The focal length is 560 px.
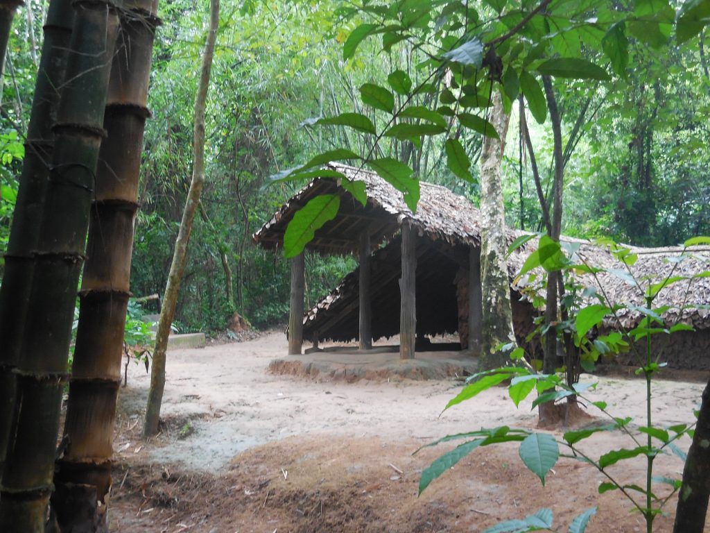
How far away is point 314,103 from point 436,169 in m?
3.46

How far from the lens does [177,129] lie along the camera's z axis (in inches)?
506

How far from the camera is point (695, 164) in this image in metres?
11.0

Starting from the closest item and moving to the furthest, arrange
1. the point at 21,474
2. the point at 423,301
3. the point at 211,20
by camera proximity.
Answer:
the point at 21,474
the point at 211,20
the point at 423,301

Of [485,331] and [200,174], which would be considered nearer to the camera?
[200,174]

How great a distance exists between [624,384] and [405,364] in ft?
8.02

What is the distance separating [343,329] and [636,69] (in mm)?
7157

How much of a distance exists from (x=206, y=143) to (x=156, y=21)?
483 inches

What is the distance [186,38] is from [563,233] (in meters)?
9.54

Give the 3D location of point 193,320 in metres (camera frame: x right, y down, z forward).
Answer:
(-3.96, 1.33, 13.80)

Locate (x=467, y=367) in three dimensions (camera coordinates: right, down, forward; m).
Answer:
(1.41, 1.27, 7.08)

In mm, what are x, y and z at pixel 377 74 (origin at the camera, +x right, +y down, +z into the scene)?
(437, -3721, 10953)

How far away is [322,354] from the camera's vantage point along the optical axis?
26.2 ft

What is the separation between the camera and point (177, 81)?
37.9 feet

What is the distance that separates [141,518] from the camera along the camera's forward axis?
11.0 feet

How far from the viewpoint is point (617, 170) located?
1093 cm

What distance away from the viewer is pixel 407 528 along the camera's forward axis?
8.80ft

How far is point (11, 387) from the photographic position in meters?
1.39

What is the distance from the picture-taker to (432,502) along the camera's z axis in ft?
9.18

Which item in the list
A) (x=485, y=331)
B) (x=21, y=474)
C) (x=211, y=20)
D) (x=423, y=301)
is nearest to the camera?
(x=21, y=474)

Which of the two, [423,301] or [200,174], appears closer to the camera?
[200,174]

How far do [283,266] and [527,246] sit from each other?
8481 millimetres

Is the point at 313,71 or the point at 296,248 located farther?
the point at 313,71
